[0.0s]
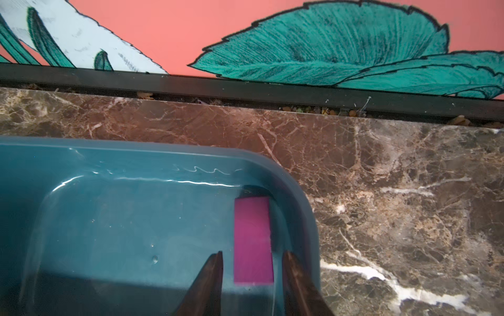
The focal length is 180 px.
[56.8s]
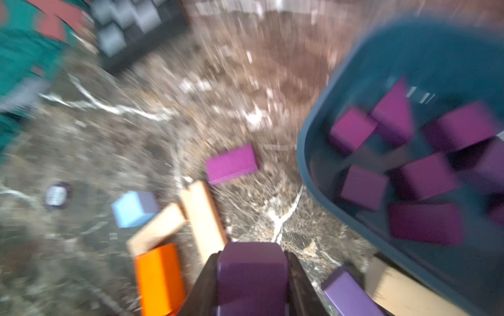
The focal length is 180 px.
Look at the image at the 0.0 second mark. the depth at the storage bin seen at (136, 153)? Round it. 11 cm
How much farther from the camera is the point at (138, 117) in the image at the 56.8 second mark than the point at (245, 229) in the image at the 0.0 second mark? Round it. 12 cm
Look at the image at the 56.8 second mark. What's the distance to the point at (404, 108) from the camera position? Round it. 16 cm
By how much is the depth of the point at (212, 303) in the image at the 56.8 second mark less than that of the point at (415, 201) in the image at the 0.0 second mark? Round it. 9 cm
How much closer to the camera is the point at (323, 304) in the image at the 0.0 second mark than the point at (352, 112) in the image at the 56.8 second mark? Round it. 11 cm
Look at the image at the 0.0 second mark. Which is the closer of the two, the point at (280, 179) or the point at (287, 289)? The point at (287, 289)
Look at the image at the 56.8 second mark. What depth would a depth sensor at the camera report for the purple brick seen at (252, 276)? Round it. 8 cm
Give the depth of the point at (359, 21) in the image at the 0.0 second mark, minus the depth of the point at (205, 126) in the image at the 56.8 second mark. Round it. -10 cm
